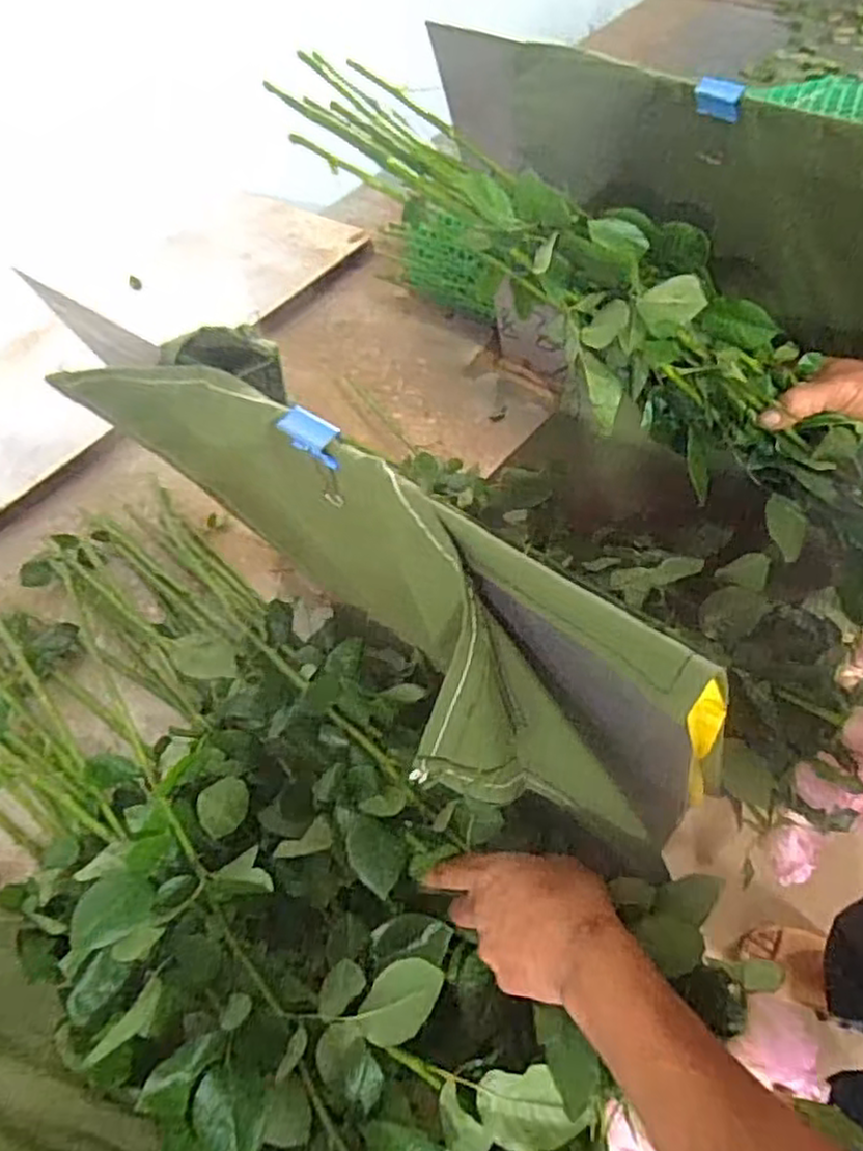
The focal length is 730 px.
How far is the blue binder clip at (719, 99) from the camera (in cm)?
53.6
